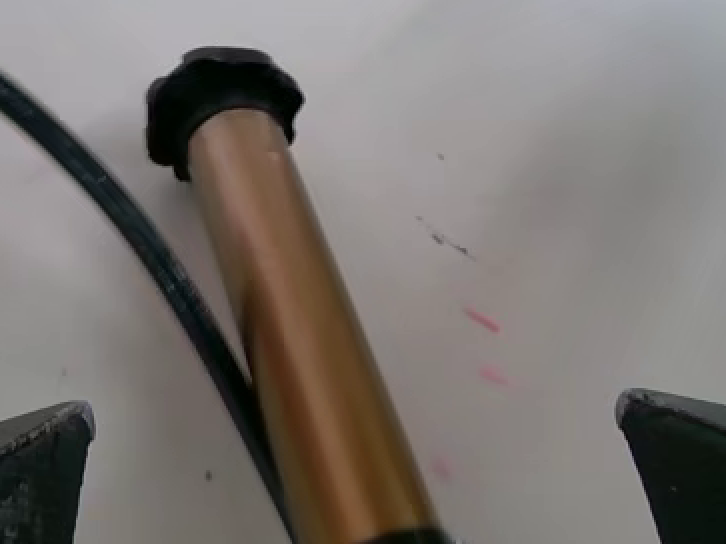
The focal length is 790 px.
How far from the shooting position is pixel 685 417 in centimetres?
9.1

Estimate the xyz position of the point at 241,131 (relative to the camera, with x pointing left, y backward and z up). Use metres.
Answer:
(0.033, -0.215, 0.038)

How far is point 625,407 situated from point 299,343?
8.1 centimetres

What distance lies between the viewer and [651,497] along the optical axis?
0.097m

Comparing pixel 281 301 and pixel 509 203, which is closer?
pixel 281 301

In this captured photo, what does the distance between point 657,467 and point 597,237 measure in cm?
18.5

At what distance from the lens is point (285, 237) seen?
19.0 cm

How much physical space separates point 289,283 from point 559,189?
0.138 m

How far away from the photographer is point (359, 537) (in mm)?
142

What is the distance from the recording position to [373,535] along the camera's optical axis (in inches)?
5.61

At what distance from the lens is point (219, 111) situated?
22.0cm

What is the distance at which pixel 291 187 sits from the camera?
206mm

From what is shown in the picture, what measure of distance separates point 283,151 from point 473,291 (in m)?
0.071

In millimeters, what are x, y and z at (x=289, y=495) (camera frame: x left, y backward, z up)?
(15, -155, -45)

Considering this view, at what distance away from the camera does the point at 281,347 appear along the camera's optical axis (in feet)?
0.557

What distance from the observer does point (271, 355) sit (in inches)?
6.68

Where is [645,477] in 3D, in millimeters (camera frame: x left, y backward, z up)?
(-35, -99, -25)

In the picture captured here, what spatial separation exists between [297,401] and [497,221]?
0.410 ft
